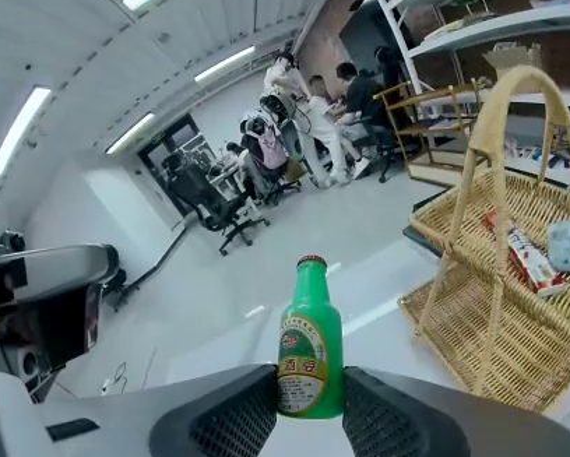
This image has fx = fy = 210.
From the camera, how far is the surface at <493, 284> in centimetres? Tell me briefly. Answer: Estimated at 11 cm.
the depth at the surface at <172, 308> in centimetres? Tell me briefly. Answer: About 200 cm.
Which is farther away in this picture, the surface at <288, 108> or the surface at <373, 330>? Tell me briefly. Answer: The surface at <288, 108> is further away.
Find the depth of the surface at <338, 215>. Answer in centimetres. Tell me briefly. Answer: 179 cm.
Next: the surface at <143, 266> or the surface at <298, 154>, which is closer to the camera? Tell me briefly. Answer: The surface at <298, 154> is the nearer one.
